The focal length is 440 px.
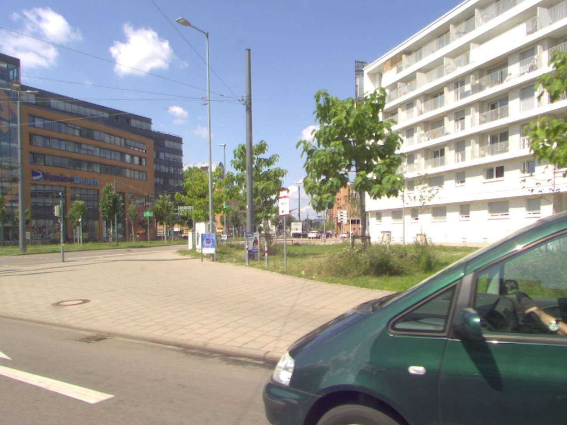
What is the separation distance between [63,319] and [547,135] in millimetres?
10879

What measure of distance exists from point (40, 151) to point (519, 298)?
89.7m

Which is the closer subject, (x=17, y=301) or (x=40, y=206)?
(x=17, y=301)

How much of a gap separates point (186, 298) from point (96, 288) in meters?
3.53

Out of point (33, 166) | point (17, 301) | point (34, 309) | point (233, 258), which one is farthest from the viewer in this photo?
point (33, 166)

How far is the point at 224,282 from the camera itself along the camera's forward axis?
1213 centimetres

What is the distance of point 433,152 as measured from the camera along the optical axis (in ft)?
153

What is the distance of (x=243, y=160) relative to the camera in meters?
23.1

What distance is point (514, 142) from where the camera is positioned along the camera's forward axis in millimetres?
36235

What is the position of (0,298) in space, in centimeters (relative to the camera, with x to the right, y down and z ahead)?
(-687, 201, 1052)

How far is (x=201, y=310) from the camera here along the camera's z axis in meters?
8.39

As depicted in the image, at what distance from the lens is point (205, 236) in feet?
66.5

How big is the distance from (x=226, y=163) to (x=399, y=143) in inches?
1008

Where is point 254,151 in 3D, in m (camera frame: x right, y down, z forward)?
(-1.47, -2.94, 22.57)

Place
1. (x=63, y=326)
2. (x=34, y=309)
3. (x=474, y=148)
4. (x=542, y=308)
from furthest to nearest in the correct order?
(x=474, y=148) > (x=34, y=309) > (x=63, y=326) > (x=542, y=308)

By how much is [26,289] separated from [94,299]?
3166mm

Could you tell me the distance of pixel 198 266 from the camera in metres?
17.7

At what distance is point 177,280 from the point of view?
42.5 ft

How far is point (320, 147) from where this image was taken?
50.7 ft

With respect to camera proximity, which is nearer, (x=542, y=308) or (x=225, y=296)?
(x=542, y=308)

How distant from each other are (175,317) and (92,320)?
153 centimetres

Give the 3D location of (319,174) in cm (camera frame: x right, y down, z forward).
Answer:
(121, -122, 1480)

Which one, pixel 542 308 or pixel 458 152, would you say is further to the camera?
pixel 458 152
